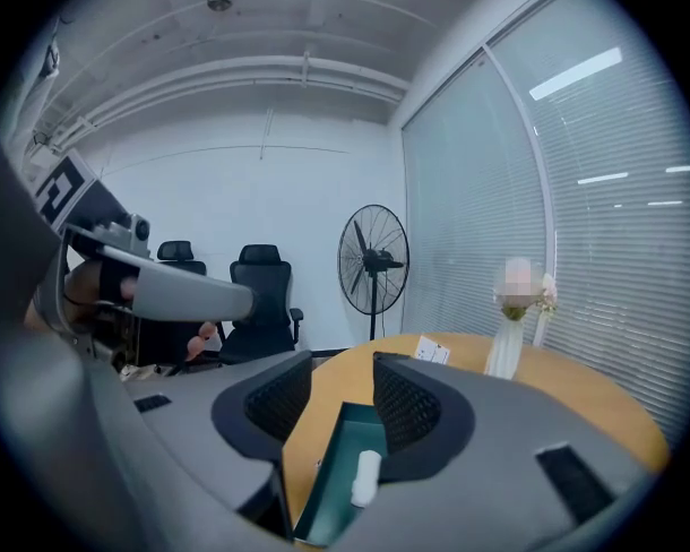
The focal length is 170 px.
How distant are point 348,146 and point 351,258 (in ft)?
4.084

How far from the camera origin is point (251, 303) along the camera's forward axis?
0.108 m

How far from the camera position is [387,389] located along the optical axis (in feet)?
0.291

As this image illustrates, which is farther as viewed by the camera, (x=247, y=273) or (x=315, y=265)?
(x=315, y=265)

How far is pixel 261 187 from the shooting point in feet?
4.555

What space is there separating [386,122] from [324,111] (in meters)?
0.776

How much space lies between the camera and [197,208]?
1.252 m

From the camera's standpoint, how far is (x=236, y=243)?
1396 millimetres

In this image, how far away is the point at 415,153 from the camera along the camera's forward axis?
1.267 metres

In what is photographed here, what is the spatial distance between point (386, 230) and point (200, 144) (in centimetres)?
208.6

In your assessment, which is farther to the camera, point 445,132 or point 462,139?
point 445,132

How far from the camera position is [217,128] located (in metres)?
1.170

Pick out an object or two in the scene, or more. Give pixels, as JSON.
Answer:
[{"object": "box", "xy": [338, 458]}]

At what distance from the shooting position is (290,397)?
75 millimetres

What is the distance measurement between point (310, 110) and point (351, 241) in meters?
1.629

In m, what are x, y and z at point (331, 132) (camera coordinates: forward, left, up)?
(1.489, 0.134, 1.543)

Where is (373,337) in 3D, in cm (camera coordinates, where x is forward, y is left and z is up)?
(137.5, -24.1, -51.6)

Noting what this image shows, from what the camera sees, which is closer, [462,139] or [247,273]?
[462,139]
